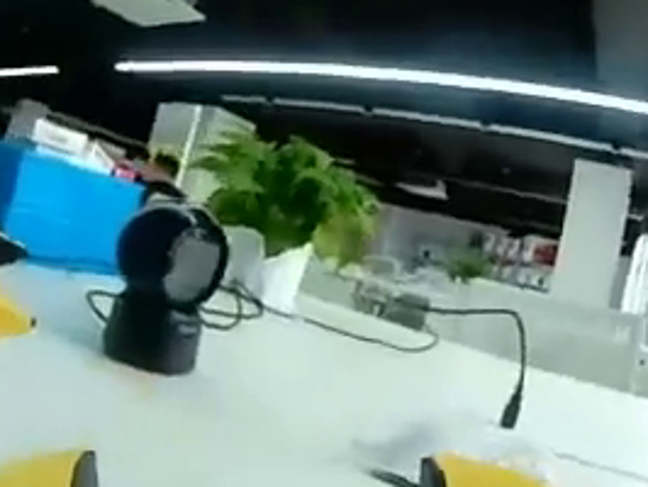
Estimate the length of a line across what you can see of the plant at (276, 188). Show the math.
True span ~ 33.5 cm
Endpoints: (213, 144), (365, 250)
Span in the image = sqrt((365 - 213)**2 + (250 - 144)**2) = 185 px
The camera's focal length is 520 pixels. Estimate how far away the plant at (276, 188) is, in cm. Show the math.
Distance = focal length * true span / span in the image = 520 * 33.5 / 185 = 94.2 cm
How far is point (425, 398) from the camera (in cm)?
52.2
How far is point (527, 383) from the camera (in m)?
0.735
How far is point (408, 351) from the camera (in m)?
0.793
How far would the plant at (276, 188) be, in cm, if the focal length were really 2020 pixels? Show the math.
Distance = focal length * true span / span in the image = 2020 * 33.5 / 185 = 365.8 cm
